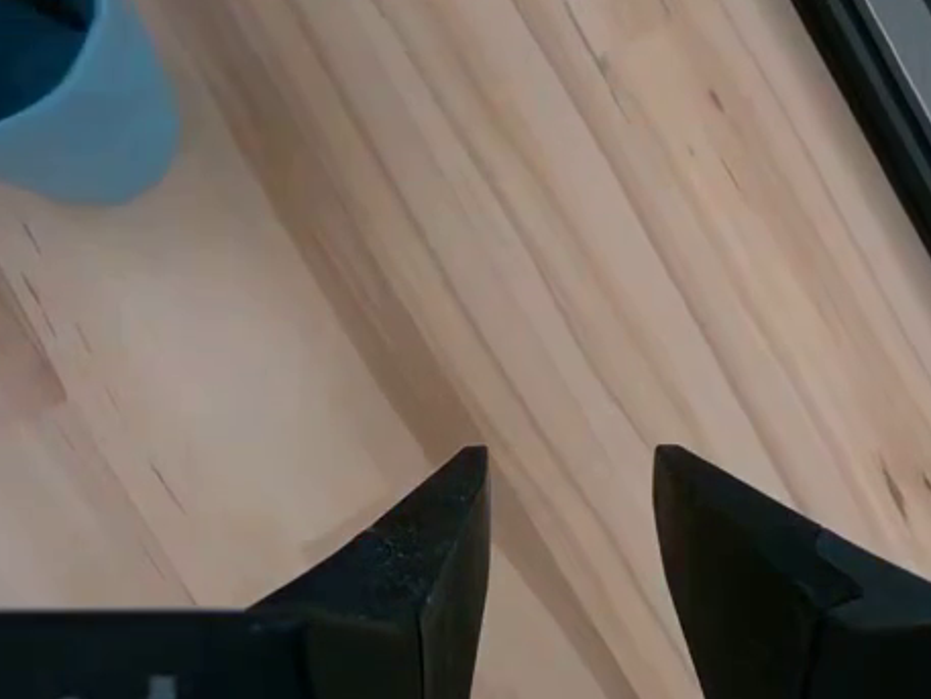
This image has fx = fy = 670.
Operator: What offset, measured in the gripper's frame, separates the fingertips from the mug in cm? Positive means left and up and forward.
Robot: (21.7, 6.4, 20.0)
